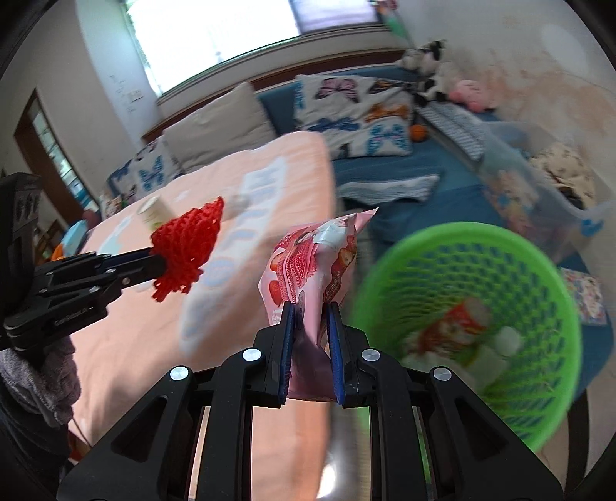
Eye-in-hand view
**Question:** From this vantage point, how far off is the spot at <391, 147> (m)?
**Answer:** 0.900 m

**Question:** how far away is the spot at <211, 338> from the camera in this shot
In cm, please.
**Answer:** 23.0 cm

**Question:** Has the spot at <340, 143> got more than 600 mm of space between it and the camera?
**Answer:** Yes

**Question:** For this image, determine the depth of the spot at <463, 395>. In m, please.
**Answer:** 0.050 m

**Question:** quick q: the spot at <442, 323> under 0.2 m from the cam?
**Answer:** No

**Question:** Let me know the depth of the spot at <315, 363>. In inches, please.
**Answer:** 3.9 in

